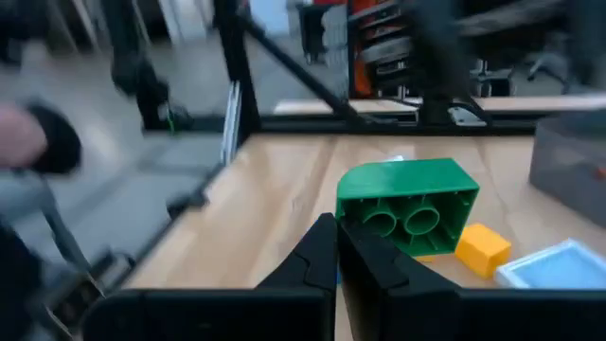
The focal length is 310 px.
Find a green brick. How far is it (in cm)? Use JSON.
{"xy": [407, 213], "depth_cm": 10.2}
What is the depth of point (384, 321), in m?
0.06
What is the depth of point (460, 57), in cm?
15.2
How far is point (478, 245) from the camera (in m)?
0.29
